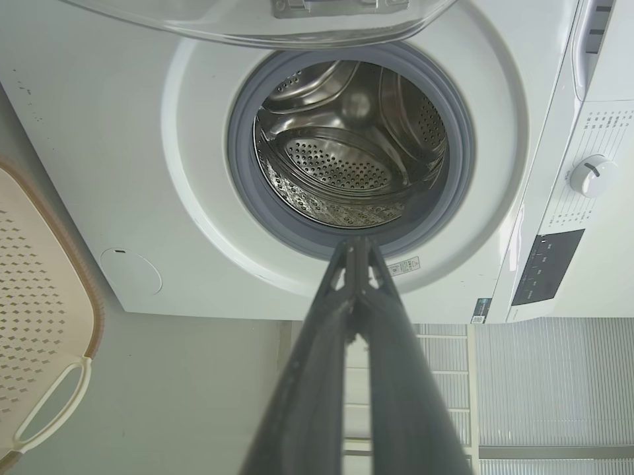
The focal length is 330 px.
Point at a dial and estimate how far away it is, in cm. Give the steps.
Location: (592, 177)
Edges: (578, 191), (609, 159)
Apparent size = √((609 − 578)² + (191 − 159)²) = 45 px
Actual size ≈ 5.7 cm
Depth = focal length × actual size / apparent size = 330 × 5.7 / 45 = 41.8 cm
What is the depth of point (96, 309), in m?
0.426
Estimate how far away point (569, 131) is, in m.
0.408
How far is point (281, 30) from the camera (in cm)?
37.3
